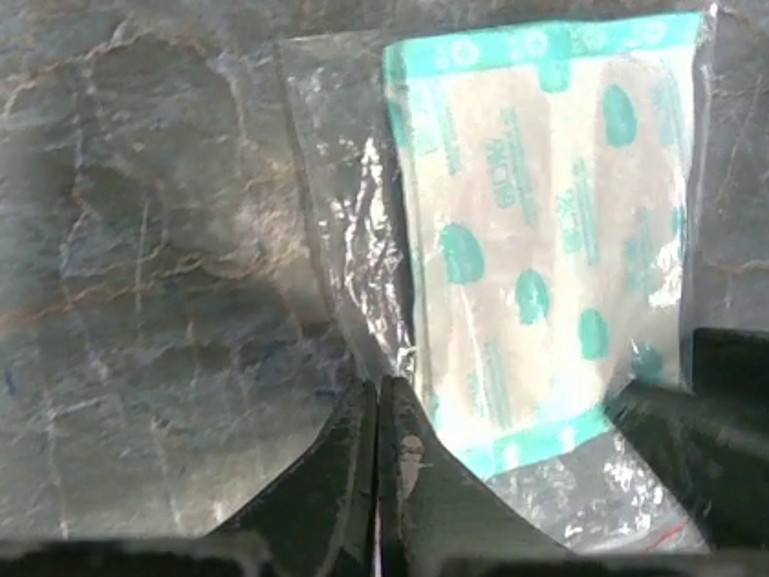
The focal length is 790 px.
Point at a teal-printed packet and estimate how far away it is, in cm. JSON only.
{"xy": [544, 110], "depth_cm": 14.9}
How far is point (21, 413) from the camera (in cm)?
12.8
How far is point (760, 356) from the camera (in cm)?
16.1
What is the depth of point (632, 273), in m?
0.17
